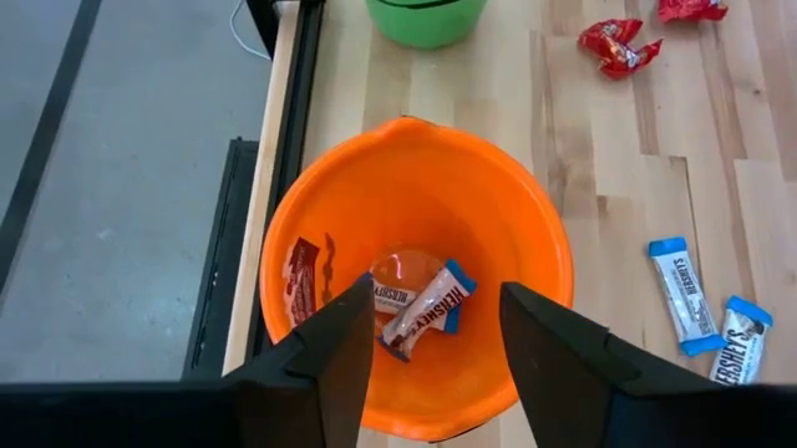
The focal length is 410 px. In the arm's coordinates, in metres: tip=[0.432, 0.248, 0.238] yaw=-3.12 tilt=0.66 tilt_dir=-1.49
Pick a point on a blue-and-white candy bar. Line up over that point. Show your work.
Blue-and-white candy bar: pixel (426, 309)
Where the gripper would land: (430, 336)
Offset right in the image ≈ -0.004 m
Offset up in the image ≈ 0.019 m
Image right, in the arm's axes = (cos(yaw), sin(yaw)) = (cos(-3.12), sin(-3.12)) = (-1.000, -0.022)
Image up, in the arm's axes = (-sin(yaw), cos(yaw)) = (0.022, -1.000)
Move = offset right × image right + offset up × image up = -0.004 × (-1.000, -0.022) + 0.019 × (0.022, -1.000) = (0.004, -0.019) m
Target = tip + move = (0.432, 0.248) + (0.004, -0.019) = (0.436, 0.229) m
Length of the move = √(0.004² + (-0.019)²) = 0.019 m
Lined up before moving (within 0.02 m)? 0.019 < 0.02, so yes
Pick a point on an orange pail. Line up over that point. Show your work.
Orange pail: pixel (375, 187)
Where the gripper would land: (430, 336)
Offset right in the image ≈ -0.036 m
Offset up in the image ≈ 0.095 m
Image right, in the arm's axes = (cos(yaw), sin(yaw)) = (cos(-3.12), sin(-3.12)) = (-1.000, -0.022)
Image up, in the arm's axes = (-sin(yaw), cos(yaw)) = (0.022, -1.000)
Move = offset right × image right + offset up × image up = -0.036 × (-1.000, -0.022) + 0.095 × (0.022, -1.000) = (0.038, -0.094) m
Target = tip + move = (0.432, 0.248) + (0.038, -0.094) = (0.470, 0.154) m
Length of the move = √(0.038² + (-0.094)²) = 0.101 m
Lined up before moving (within 0.02 m)? 0.101 ≥ 0.02, so no
